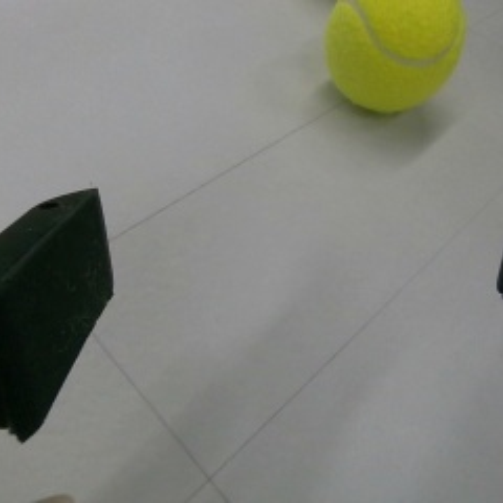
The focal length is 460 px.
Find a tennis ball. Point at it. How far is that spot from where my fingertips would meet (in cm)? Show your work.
Where the fingertips would meet: pixel (296, 231), depth ≈ 10.8 cm
Tennis ball: pixel (395, 38), depth ≈ 19.5 cm
Ahead = object depth − fingertip depth = 19.5 − 10.8 = 8.7 cm
Right of the fingertips ≈ 4.6 cm
Down from the fingertips ≈ -8.7 cm
Straight-line distance = √(ahead² + right² + down²) = √(8.7² + 4.6² + (-8.7)²) = 13.1 cm
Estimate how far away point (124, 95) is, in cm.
23.1
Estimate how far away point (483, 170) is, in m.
0.227
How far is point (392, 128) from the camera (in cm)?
23.8
